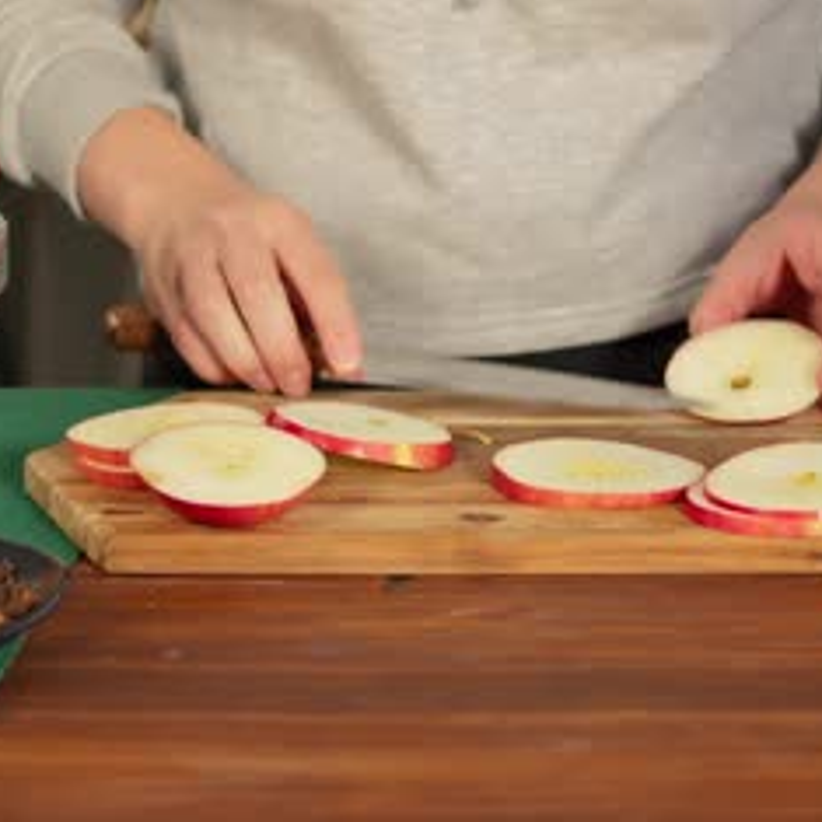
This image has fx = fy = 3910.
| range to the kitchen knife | 1.89 m |
